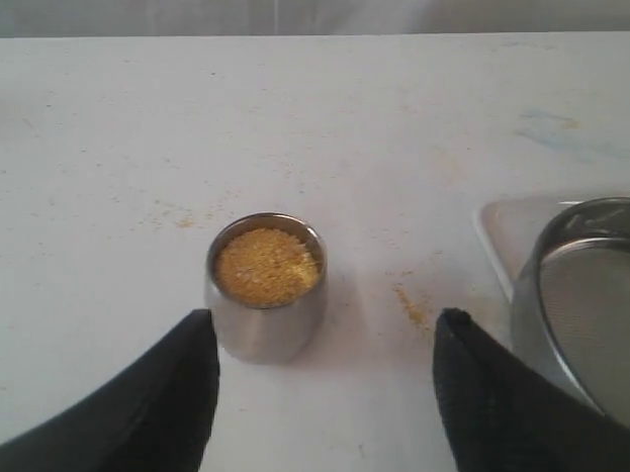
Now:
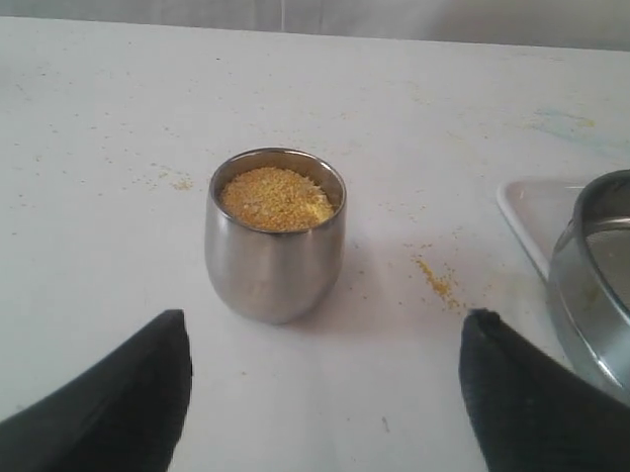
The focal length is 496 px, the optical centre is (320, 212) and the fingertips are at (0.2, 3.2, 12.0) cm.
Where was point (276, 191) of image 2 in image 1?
[265, 256]
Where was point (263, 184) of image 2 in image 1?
[254, 249]
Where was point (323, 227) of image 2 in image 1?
[307, 295]
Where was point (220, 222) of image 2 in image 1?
[216, 295]
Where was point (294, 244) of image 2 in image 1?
[281, 313]
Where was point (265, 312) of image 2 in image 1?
[259, 362]
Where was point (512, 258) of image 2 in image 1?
[482, 281]
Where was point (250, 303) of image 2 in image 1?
[245, 354]
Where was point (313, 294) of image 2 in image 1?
[300, 344]
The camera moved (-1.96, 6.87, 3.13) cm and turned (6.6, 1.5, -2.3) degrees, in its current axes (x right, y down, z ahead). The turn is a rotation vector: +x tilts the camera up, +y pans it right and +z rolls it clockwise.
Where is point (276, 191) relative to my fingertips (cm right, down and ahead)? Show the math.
Same point in image 1: (265, 256)
Lens distortion: small
With the camera's turn undone = (265, 256) rotated by (-6.6, -1.5, 2.3) degrees = (248, 312)
Parallax in y = 312 − 191 = 121 px
Pixels from centre = 312 − 212 = 100 px
Depth = (focal length × move down − pixels from centre × move ahead) ÷ parallax = (496 × 6.87 − 100 × 3.13) ÷ 121 = (3407.52 − 313) ÷ 121 = 3094.52 ÷ 121 = 25.6 cm
Right of the camera = (x − centre x) × depth ÷ focal length = (276 − 320) × 25.6 ÷ 496 = -2.3 cm
Down from the camera = (y − centre y) × depth ÷ focal length = (191 − 212) × 25.6 ÷ 496 = -1.1 cm
From the fingertips = (right, down, depth) − fingertips = (-2.3, -1.1, 25.6) − (0.2, 3.2, 12.0) = (-2.5, -4.3, 13.6) cm
Is that point where the fingertips would close? no
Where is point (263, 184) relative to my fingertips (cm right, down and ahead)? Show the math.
Same point in image 1: (254, 249)
Lens distortion: small
With the camera's turn undone = (254, 249) rotated by (-6.6, -1.5, 2.3) degrees = (237, 304)
Parallax in y = 304 − 184 = 120 px
Pixels from centre = 304 − 212 = 92 px
Depth = (focal length × move down − pixels from centre × move ahead) ÷ parallax = (496 × 6.87 − 92 × 3.13) ÷ 120 = (3407.52 − 287.96) ÷ 120 = 3119.56 ÷ 120 = 26.0 cm
Right of the camera = (x − centre x) × depth ÷ focal length = (263 − 320) × 26.0 ÷ 496 = -3.0 cm
Down from the camera = (y − centre y) × depth ÷ focal length = (184 − 212) × 26.0 ÷ 496 = -1.5 cm
From the fingertips = (right, down, depth) − fingertips = (-3.0, -1.5, 26.0) − (0.2, 3.2, 12.0) = (-3.2, -4.7, 14.0) cm
Is that point where the fingertips would close? no
